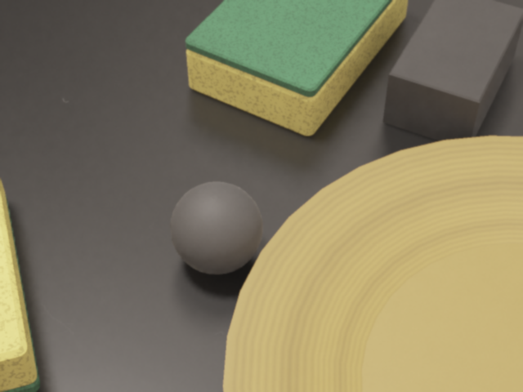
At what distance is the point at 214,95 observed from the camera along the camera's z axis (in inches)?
19.06

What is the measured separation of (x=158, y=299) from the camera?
1.329ft

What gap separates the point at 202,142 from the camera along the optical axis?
467mm

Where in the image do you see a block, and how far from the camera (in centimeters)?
[453,68], 45.2 centimeters

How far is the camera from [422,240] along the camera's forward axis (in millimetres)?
416

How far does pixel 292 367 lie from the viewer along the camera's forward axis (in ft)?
1.21

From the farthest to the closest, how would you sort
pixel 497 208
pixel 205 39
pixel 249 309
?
pixel 205 39 → pixel 497 208 → pixel 249 309

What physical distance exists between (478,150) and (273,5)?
0.430ft

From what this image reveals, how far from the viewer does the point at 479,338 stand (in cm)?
38.7

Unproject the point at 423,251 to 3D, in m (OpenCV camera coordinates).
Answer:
(0.071, 0.024, 0.414)

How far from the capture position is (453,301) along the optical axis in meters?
0.40

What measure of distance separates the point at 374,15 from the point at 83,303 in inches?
8.17

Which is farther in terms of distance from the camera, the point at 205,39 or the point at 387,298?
the point at 205,39

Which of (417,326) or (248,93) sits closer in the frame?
(417,326)

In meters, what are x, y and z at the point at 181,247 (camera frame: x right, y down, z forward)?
(-0.033, 0.022, 0.394)

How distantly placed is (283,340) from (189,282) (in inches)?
2.24

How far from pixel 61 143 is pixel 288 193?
0.383ft

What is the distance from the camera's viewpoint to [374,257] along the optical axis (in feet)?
1.34
